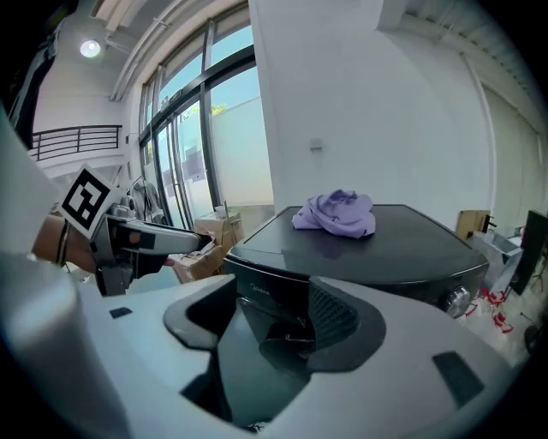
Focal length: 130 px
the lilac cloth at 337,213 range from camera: 0.3 metres
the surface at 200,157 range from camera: 1.6 metres
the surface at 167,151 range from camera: 1.8 metres
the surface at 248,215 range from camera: 1.5 metres
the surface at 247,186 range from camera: 1.4 metres
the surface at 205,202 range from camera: 1.8 metres
